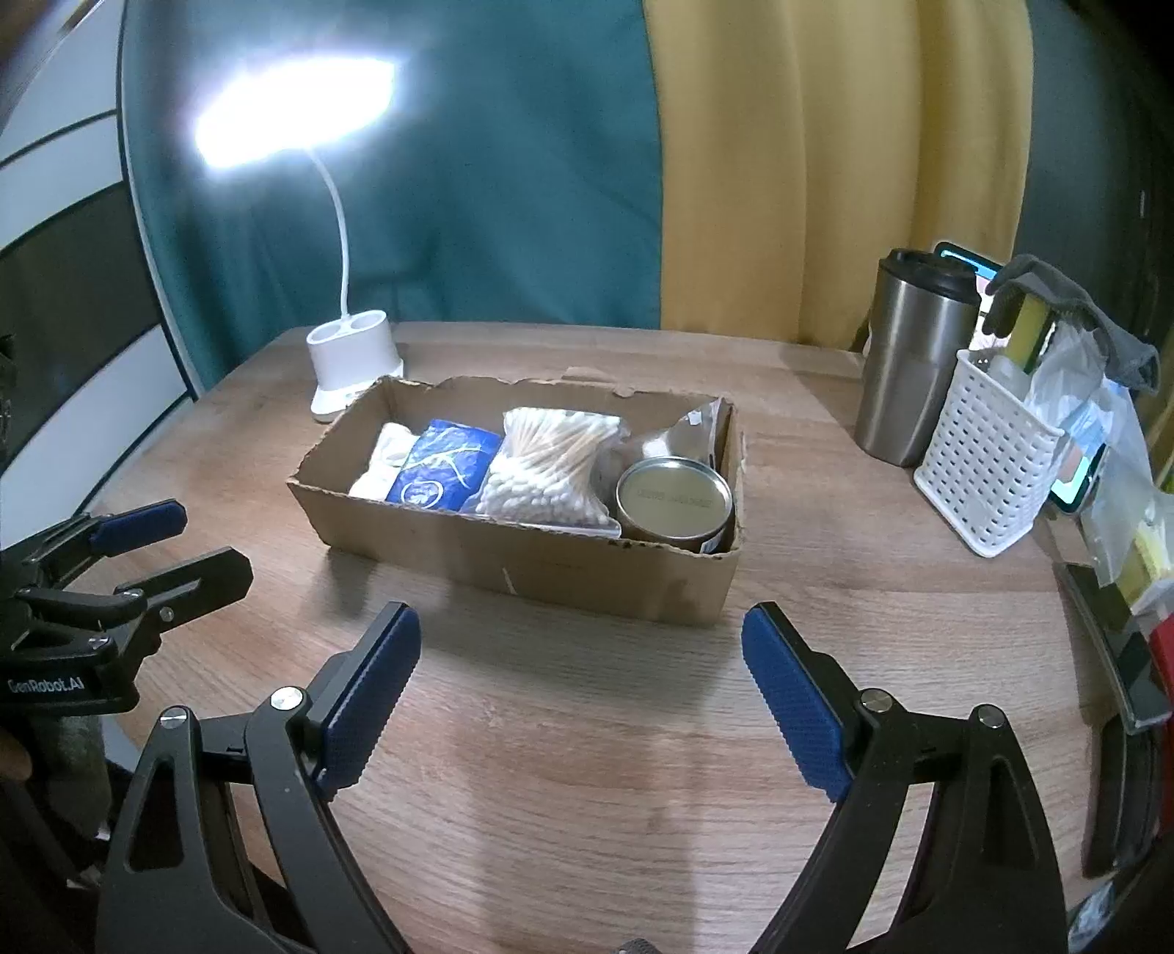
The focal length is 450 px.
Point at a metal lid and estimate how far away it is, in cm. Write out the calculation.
Pixel: (674, 498)
Opposite edges: (616, 499), (731, 499)
Apparent span = 731 - 616 = 115 px
Actual span ≈ 5.4 cm
Depth = focal length × actual span / apparent span = 450 × 5.4 / 115 = 21.1 cm
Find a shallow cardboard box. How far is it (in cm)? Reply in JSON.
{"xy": [625, 577], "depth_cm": 20.2}
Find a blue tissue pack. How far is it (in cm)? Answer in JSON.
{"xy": [446, 465], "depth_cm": 25.7}
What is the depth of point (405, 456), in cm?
29.3
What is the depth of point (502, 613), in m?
0.239
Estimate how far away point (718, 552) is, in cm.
17.9
